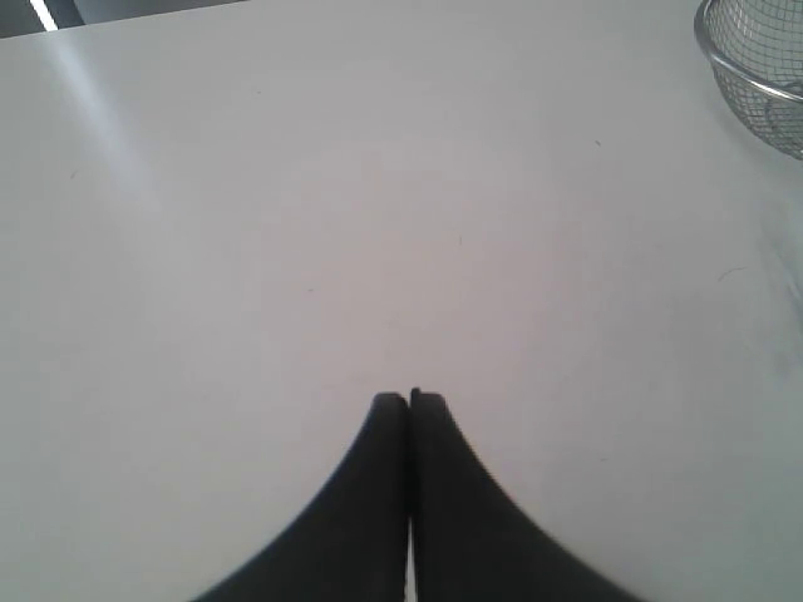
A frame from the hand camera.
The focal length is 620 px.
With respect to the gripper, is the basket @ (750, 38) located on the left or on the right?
Right.

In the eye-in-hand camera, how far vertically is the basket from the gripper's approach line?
0.073m up.

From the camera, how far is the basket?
Approx. 0.397m.

